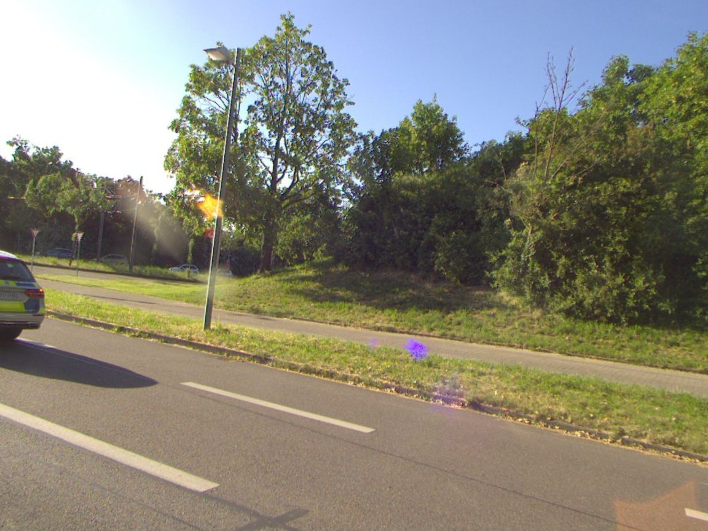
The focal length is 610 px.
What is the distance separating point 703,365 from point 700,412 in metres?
5.89

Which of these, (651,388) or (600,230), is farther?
(600,230)

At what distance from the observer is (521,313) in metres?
18.8

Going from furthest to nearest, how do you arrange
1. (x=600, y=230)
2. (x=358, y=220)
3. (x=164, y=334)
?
(x=358, y=220) > (x=600, y=230) > (x=164, y=334)

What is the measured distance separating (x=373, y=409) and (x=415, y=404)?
108 centimetres

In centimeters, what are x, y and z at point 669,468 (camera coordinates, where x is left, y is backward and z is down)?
(-361, -732, 225)

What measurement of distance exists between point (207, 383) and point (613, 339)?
11970 millimetres

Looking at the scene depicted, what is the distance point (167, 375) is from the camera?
8803 mm

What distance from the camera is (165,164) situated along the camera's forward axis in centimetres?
2618

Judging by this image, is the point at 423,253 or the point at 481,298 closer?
the point at 481,298

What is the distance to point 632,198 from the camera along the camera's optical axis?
19.2 m

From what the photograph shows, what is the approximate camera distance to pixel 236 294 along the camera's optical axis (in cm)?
2506

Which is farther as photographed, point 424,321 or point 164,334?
point 424,321

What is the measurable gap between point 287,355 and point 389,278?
1204cm

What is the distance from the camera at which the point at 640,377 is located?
12886mm

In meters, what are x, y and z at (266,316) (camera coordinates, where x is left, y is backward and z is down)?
(2.97, -20.21, 1.64)

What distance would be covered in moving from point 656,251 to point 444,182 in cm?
805

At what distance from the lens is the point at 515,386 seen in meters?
10.2

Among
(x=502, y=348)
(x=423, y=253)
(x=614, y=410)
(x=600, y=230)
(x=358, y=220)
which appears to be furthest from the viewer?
(x=358, y=220)

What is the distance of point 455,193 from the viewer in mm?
25602

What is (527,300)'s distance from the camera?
62.0 feet

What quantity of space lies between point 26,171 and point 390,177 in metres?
66.7

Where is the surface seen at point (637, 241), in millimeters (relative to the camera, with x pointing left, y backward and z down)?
(-8061, -18454, -647)
